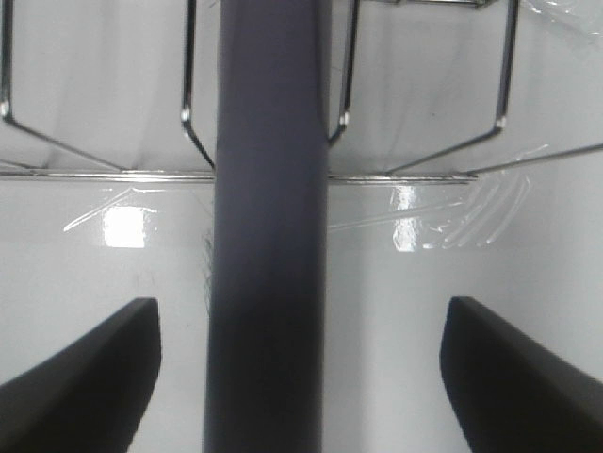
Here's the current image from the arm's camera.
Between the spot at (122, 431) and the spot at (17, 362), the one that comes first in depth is the spot at (122, 431).
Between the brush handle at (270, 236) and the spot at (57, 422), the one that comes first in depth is the spot at (57, 422).
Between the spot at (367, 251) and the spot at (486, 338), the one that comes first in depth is the spot at (486, 338).
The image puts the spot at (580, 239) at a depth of 212 mm.
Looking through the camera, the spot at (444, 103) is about 203 mm away.
